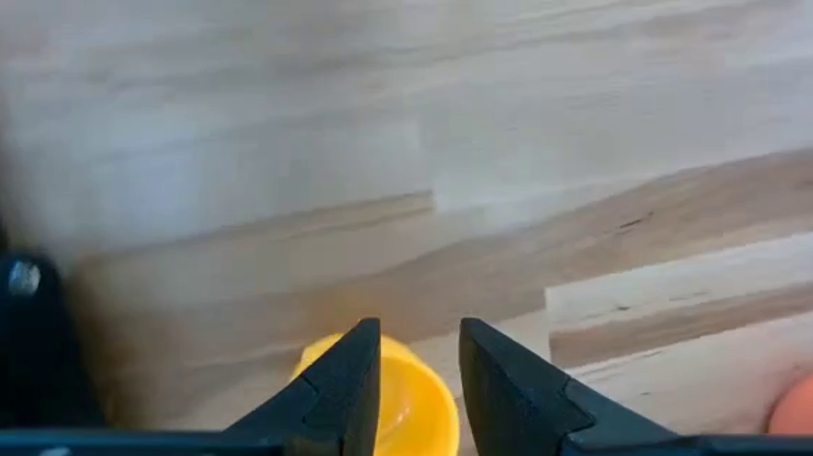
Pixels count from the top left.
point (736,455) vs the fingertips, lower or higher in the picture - lower
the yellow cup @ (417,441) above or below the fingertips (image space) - below
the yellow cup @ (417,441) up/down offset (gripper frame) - 8.1 cm down
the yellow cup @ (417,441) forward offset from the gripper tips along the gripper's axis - 5.9 cm
